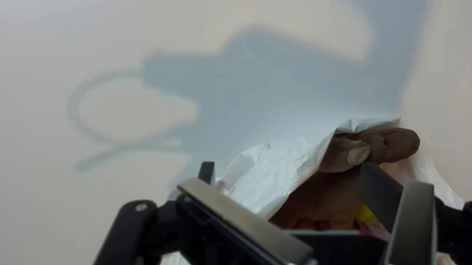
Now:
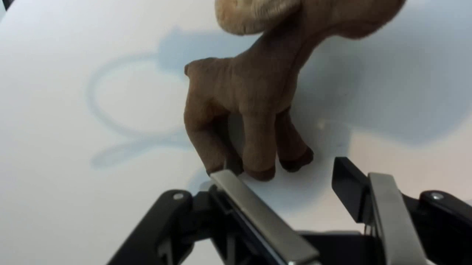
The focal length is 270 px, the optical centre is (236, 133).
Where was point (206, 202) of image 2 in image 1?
on the gripper
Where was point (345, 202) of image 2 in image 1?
on the gripper
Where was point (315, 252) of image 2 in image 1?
on the gripper
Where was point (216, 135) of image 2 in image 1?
moved
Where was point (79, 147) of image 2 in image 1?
out of view
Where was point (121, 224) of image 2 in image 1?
[14, 124]
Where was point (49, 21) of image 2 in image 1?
out of view
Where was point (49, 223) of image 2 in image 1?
out of view
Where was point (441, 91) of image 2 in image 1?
[297, 40]
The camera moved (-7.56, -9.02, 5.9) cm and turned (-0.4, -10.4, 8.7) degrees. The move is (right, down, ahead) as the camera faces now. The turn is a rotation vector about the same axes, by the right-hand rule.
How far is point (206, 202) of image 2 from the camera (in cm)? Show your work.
Match in image 1: it moves with the camera, so can't triangulate
Depth by eye ≈ 11.6 cm
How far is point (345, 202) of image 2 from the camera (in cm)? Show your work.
Match in image 1: it moves with the camera, so can't triangulate
Depth by eye ≈ 15.0 cm
